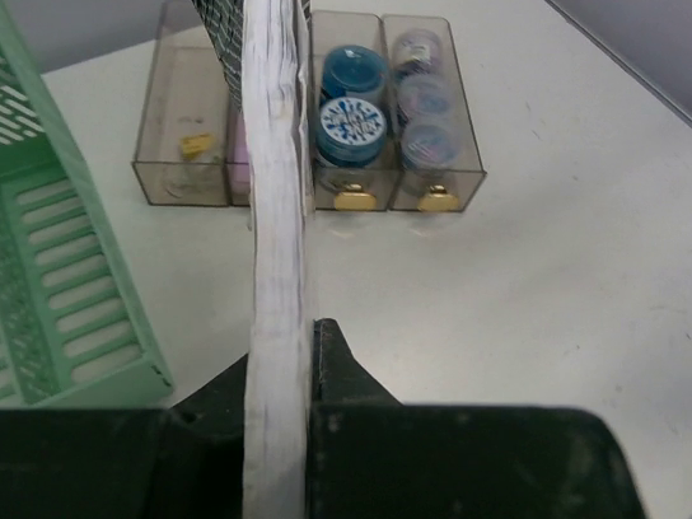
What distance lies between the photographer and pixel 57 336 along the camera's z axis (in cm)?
40.6

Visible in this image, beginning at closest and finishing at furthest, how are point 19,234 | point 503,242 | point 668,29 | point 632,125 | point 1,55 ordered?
point 1,55 → point 19,234 → point 503,242 → point 632,125 → point 668,29

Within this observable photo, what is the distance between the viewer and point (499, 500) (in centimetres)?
3.0

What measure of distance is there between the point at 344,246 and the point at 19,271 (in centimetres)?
29.3

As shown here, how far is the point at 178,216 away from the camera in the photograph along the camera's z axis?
0.478m

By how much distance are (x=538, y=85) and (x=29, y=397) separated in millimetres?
627

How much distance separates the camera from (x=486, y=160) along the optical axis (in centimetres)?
56.1

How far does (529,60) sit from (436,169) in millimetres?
299

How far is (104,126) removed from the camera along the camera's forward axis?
519mm

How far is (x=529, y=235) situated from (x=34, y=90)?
44.9 centimetres

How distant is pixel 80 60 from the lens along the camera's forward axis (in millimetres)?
563

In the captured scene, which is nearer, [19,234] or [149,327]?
[149,327]

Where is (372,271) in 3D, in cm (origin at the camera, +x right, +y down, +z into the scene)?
(2.4, 1.2, 47.7)

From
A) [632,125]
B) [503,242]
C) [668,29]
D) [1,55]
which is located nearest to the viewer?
[1,55]

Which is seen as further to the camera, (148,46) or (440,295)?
(148,46)

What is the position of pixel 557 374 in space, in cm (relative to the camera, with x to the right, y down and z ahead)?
(19.0, 10.3, 45.1)

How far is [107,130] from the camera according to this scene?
51.6cm

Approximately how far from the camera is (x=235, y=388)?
0.293ft

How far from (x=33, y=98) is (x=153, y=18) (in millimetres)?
317

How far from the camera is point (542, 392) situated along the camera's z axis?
1.447 ft

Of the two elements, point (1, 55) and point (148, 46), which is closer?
point (1, 55)

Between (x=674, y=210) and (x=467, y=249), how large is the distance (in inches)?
9.91

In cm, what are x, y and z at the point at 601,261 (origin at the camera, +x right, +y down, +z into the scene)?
(25.9, 0.2, 51.6)
